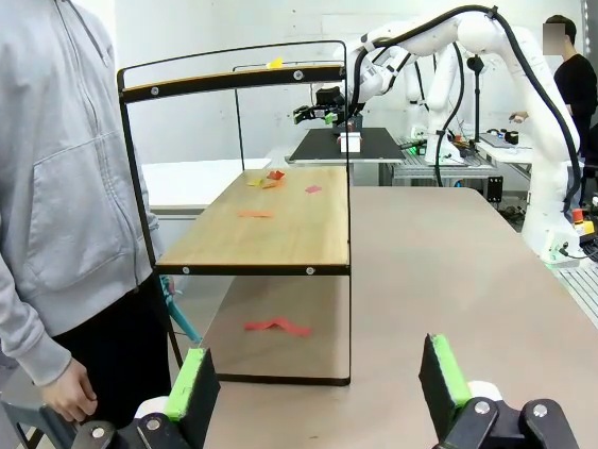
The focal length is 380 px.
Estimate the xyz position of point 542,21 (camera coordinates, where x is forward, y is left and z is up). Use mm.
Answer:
(2839, -2342, 2004)

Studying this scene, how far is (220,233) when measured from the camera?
0.441 m

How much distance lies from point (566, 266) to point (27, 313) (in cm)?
118.2

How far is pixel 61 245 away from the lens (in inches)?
19.50

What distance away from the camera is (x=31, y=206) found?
1.500 feet

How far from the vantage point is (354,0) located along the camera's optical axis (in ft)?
10.035

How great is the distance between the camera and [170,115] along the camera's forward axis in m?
2.364

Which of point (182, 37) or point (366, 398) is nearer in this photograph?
point (366, 398)

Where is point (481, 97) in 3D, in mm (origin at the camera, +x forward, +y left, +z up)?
(3094, -1647, 1170)

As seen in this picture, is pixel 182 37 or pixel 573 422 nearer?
pixel 573 422

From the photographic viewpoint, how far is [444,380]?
10.8 cm

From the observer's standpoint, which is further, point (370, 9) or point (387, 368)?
point (370, 9)

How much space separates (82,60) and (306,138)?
192.9 cm

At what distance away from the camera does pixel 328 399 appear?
0.394 m

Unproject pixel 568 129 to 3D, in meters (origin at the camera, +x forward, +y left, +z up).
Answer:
(0.755, -0.653, 0.242)

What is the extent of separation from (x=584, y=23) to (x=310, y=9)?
2.817 meters

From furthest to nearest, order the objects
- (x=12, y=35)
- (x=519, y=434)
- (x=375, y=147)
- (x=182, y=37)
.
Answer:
(x=182, y=37) → (x=375, y=147) → (x=12, y=35) → (x=519, y=434)

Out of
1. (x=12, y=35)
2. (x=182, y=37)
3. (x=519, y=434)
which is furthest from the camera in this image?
(x=182, y=37)

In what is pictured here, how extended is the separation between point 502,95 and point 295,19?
200.3 cm

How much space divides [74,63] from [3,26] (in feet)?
0.502

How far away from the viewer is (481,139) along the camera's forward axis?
2272 mm

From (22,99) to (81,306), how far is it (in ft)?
1.078

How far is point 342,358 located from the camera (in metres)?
0.458
